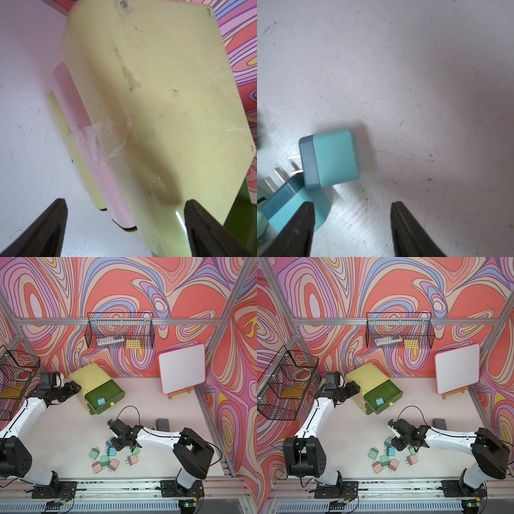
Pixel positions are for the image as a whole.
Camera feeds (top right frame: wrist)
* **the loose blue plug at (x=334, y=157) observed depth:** 4.3 in
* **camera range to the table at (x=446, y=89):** 5.8 in
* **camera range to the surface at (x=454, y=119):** 5.8 in
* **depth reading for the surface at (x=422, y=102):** 5.7 in
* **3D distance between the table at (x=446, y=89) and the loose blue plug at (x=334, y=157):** 4.6 in
